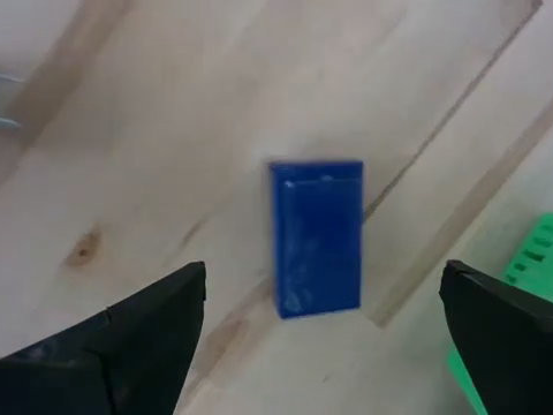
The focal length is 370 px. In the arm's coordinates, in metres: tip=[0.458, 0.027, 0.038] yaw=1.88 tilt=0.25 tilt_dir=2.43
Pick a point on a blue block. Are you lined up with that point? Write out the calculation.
Blue block: at (316, 235)
Spot straight below the gripper: (300, 243)
Offset right in the image ≈ 0.006 m
Offset up in the image ≈ 0.002 m
Image right, in the arm's axes = (cos(yaw), sin(yaw)) = (cos(1.88), sin(1.88)) = (-0.304, 0.953)
Image up, in the arm's axes = (-sin(yaw), cos(yaw)) = (-0.953, -0.304)
Move = offset right · image right + offset up · image up = 0.006 · (-0.304, 0.953) + 0.002 · (-0.953, -0.304) = (-0.004, 0.005) m
Goal = tip + move = (0.458, 0.027) + (-0.004, 0.005) = (0.454, 0.032) m
Length of the move = √((-0.004)² + 0.005²) = 0.006 m
Lined up (within 0.02 m)? 0.006 < 0.02, so yes
